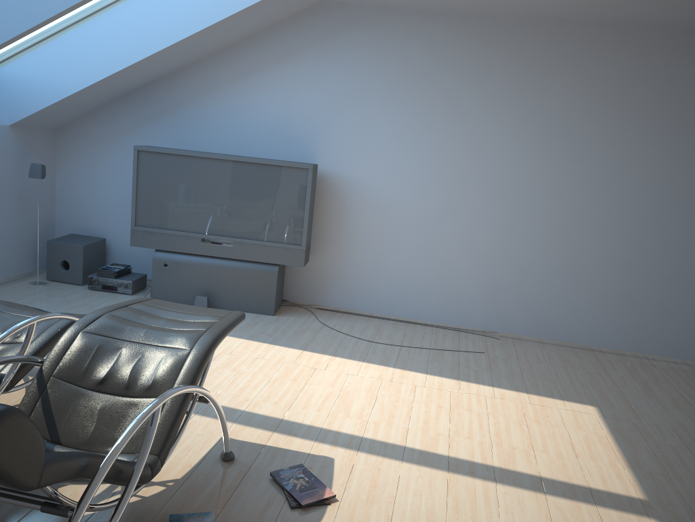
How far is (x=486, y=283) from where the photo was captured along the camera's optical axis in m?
5.76

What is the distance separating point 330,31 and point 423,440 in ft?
12.6

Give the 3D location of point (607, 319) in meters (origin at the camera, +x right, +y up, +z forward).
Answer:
(2.42, -0.54, 5.62)

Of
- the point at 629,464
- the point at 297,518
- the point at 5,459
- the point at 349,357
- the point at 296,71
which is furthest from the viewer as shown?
the point at 296,71

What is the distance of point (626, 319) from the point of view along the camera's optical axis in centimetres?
558

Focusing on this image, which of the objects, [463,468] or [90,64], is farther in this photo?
[90,64]

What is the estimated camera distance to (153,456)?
2.39m

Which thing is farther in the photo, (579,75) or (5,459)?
(579,75)

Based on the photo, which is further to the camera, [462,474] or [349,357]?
[349,357]

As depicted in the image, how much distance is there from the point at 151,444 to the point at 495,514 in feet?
5.53

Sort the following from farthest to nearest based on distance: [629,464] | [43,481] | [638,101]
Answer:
[638,101] > [629,464] > [43,481]

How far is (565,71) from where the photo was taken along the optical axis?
17.5 feet

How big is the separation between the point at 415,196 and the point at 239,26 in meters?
2.23

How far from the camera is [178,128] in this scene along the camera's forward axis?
605 centimetres

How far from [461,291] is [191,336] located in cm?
350

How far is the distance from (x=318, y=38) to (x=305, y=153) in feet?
3.51

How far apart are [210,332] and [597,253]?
3992mm

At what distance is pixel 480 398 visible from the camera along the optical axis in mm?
4263

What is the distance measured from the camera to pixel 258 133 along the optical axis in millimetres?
5911

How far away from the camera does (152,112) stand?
239 inches

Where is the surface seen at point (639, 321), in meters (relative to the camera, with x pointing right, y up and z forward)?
(2.70, -0.56, 5.57)

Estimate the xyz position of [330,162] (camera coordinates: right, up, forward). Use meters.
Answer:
(-0.17, 0.95, 5.83)

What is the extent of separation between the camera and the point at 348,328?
556 cm
